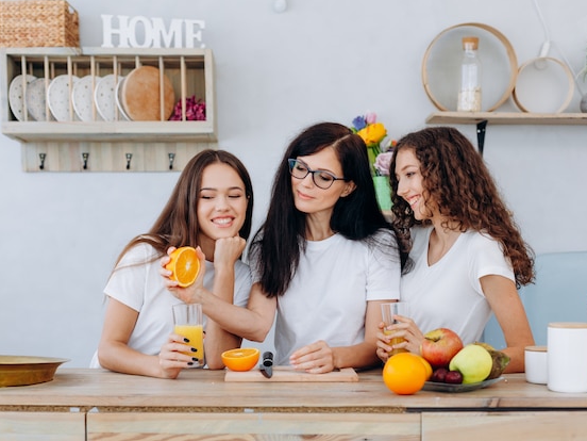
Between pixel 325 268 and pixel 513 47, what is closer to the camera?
pixel 325 268

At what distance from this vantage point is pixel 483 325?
6.39 ft

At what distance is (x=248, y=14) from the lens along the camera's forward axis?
3.14 meters

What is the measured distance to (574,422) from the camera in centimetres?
133

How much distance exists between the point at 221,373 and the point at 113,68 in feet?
5.98

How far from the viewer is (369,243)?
1951mm

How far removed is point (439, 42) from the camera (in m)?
3.15

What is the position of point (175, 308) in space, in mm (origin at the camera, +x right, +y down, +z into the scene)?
(-251, 187, 1540)

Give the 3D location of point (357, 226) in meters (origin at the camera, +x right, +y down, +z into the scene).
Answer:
(0.18, 0.02, 1.97)

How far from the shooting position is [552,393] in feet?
4.54

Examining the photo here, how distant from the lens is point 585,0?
3.21 metres

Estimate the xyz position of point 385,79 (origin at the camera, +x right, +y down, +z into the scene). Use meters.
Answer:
(0.40, -0.62, 3.18)

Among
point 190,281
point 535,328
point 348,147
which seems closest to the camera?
point 190,281

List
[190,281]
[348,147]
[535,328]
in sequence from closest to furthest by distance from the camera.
[190,281]
[348,147]
[535,328]

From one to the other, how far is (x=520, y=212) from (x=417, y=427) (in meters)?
2.09

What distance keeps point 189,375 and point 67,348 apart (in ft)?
5.66

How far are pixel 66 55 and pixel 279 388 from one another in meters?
1.96

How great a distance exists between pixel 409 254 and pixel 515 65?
4.48ft

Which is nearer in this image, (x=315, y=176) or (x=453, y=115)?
(x=315, y=176)

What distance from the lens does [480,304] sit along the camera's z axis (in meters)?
1.89

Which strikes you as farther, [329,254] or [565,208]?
[565,208]

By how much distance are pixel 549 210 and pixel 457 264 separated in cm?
154

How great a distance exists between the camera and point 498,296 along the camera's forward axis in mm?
1775
